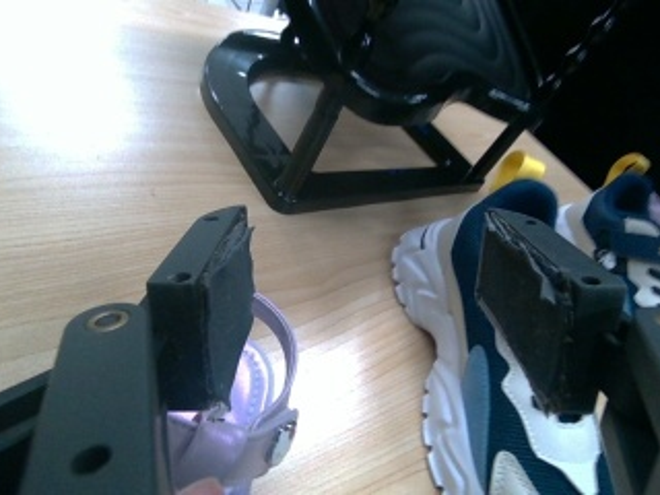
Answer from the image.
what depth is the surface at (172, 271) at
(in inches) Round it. about 3 inches
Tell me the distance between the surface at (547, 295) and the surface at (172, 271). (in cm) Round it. about 7 centimeters
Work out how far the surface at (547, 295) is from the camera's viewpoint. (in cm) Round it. about 8 centimeters
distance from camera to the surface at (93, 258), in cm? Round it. about 22 centimeters
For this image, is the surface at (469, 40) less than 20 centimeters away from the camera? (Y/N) N
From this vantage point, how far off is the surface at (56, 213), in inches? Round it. about 9 inches
